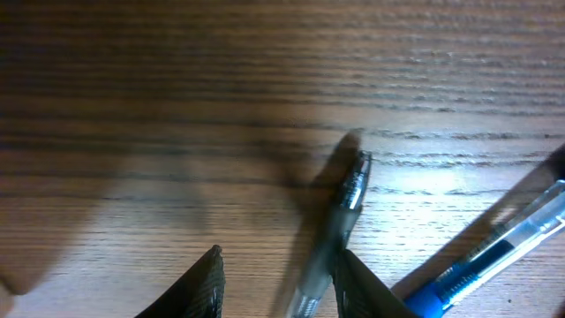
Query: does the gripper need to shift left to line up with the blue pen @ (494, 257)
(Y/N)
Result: N.
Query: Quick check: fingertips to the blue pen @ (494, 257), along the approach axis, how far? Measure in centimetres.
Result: 0.5 centimetres.
